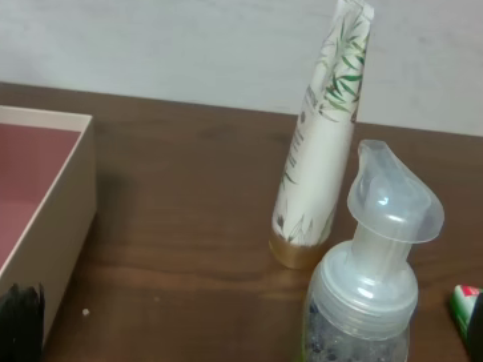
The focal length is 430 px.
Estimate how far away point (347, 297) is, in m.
0.168
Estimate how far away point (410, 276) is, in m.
0.175
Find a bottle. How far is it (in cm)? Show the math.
Pixel: (362, 289)
Opposite edges: (315, 270), (417, 296)
Apparent size = sqrt((417 - 315)^2 + (296 - 270)^2) = 105 px
Actual size ≈ 4.2 cm
Depth = focal length * actual size / apparent size = 430 * 4.2 / 105 = 17.2 cm
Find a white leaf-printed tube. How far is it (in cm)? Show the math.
Pixel: (309, 186)
Opposite edges: (297, 124), (350, 137)
Apparent size = sqrt((350 - 297)^2 + (137 - 124)^2) = 55 px
Actual size ≈ 3.9 cm
Depth = focal length * actual size / apparent size = 430 * 3.9 / 55 = 30.5 cm
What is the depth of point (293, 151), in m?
0.318
